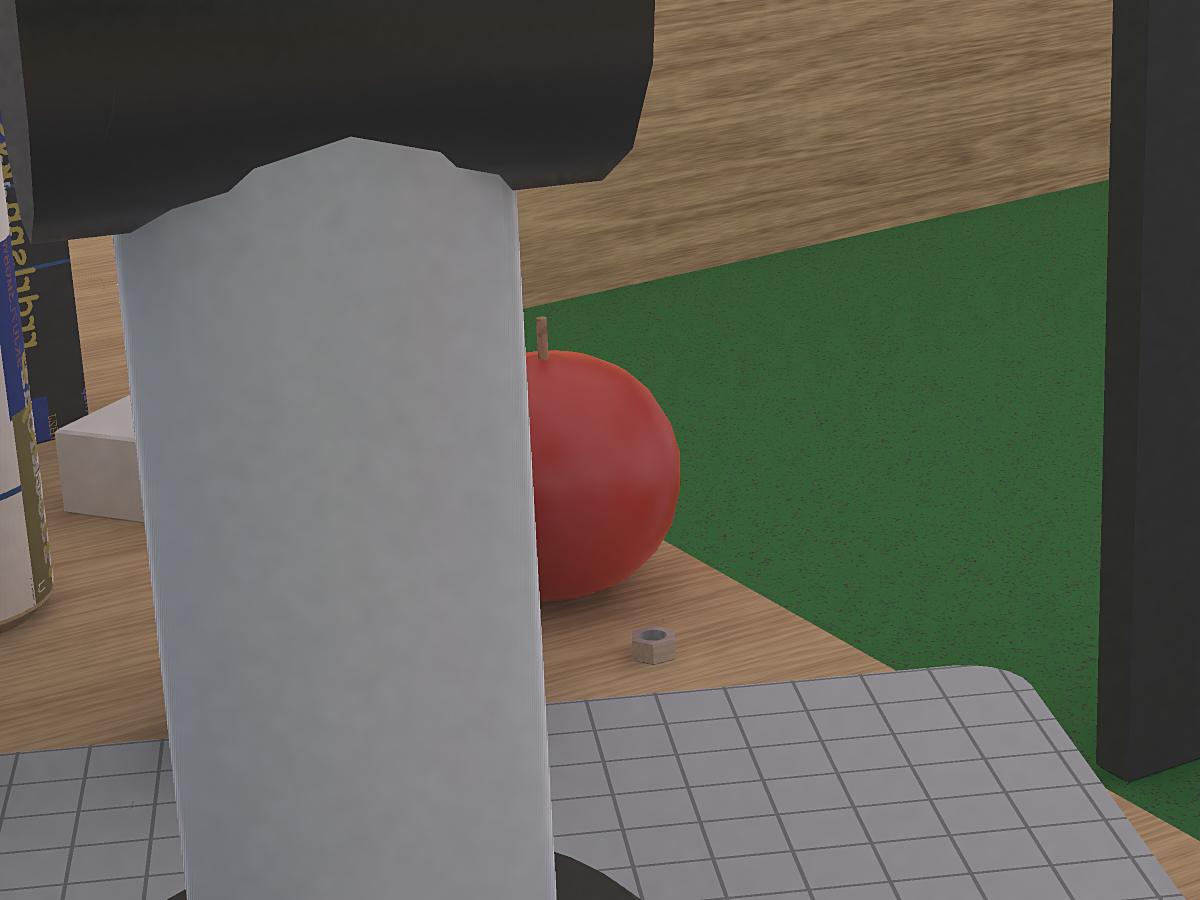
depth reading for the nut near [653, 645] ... 54.4 cm
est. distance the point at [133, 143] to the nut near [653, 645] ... 28.0 cm
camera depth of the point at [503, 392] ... 31.8 cm
